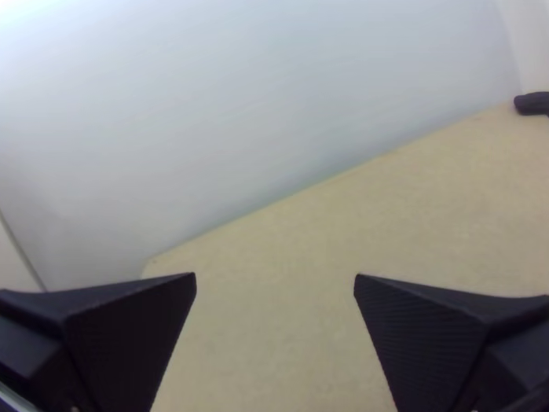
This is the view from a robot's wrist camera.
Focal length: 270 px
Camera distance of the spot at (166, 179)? 54.1 cm
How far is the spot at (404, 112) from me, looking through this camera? 62.4 cm
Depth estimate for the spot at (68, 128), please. 45.5 cm
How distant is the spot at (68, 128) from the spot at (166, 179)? 26.9 cm
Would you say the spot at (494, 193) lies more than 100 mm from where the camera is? yes
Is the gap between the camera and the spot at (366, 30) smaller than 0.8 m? yes
